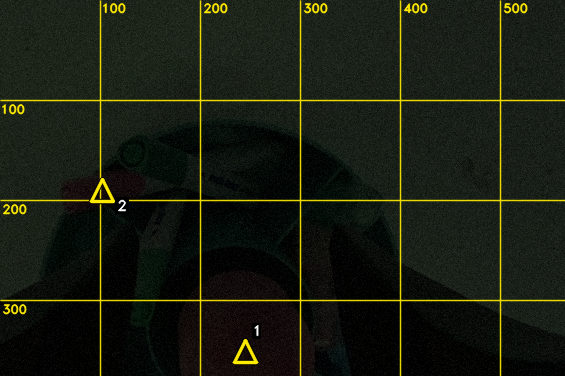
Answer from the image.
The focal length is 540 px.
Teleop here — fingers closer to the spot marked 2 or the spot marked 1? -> The spot marked 1.
